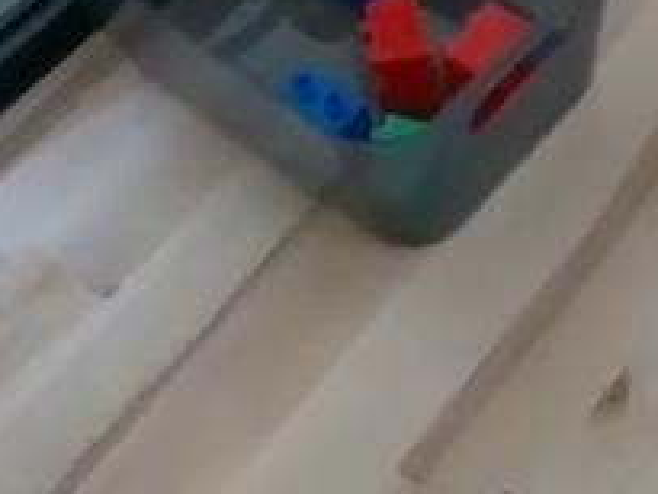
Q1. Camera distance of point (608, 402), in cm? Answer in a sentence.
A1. Point (608, 402) sits 36.4 centimetres from the camera.

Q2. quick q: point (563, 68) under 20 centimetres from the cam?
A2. no

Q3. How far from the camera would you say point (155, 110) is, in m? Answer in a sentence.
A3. Along the camera's viewing axis, point (155, 110) is 0.471 metres out.

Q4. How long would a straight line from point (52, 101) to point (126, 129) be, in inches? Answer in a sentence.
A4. Point (126, 129) lies at a distance from point (52, 101) of about 1.4 inches.

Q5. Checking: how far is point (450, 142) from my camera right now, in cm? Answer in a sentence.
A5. From where the picture was taken, point (450, 142) is about 35.9 centimetres away.

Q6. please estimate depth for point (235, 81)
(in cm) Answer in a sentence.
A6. Point (235, 81) appears at a camera distance of 38.7 centimetres.

